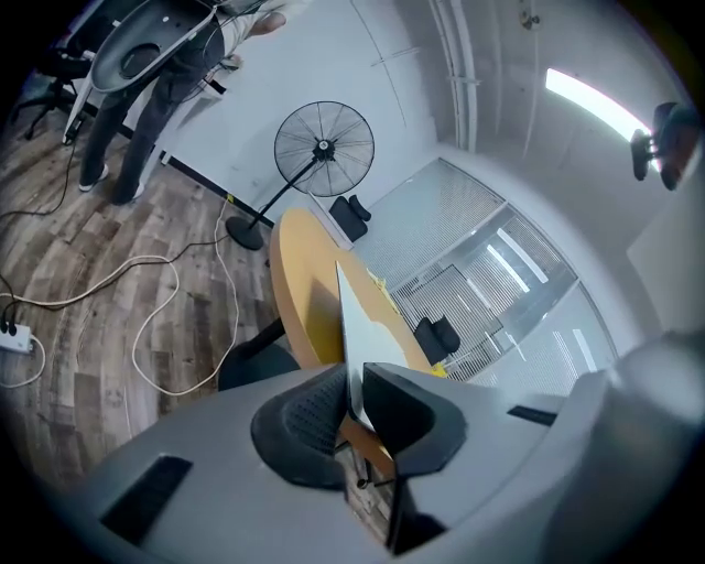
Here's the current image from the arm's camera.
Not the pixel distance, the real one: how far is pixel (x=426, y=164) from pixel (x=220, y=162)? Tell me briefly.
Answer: I get 236.2 centimetres.
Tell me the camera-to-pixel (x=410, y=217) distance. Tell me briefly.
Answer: 175.4 centimetres or so.
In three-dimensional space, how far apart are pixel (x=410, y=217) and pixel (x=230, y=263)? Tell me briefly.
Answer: 178.1 centimetres or so.
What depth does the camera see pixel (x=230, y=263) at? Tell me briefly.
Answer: Estimated at 101.8 centimetres.
